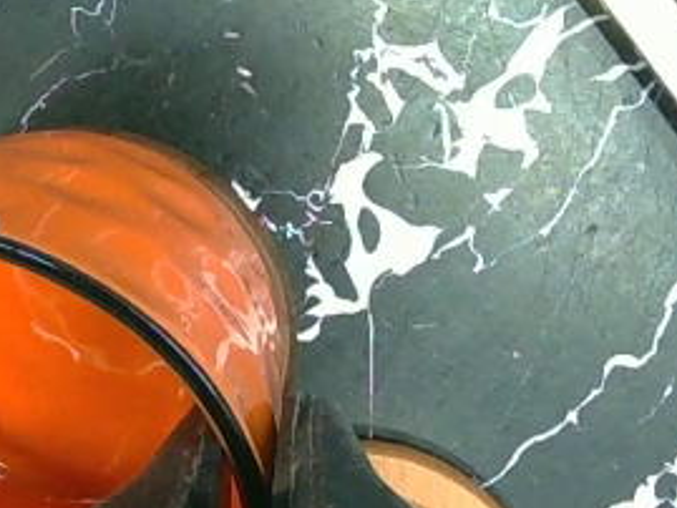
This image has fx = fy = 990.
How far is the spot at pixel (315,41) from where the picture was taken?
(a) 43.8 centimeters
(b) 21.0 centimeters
(b) 21.0 centimeters
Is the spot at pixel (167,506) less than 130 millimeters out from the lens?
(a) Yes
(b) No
(a) Yes
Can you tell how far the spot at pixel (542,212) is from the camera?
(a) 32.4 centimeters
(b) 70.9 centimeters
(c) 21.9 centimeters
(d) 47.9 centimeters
(c) 21.9 centimeters
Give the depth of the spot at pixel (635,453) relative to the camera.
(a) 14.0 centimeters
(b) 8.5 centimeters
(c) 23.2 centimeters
(c) 23.2 centimeters
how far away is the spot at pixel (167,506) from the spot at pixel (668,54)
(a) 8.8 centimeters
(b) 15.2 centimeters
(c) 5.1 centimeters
(b) 15.2 centimeters
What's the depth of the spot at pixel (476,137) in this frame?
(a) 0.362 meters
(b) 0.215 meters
(b) 0.215 meters
